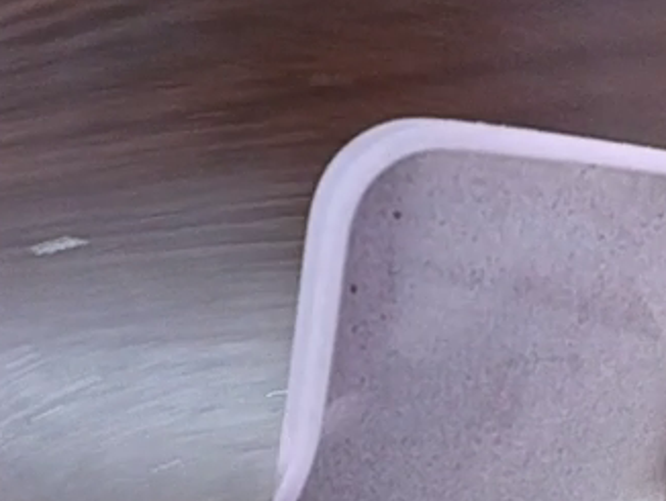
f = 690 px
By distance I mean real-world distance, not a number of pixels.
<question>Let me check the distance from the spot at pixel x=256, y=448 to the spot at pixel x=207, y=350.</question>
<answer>Roughly 4.0cm.</answer>
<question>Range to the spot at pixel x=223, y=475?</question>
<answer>23.9cm or so.</answer>
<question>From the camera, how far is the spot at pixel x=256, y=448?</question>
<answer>It's about 23.7cm away.</answer>
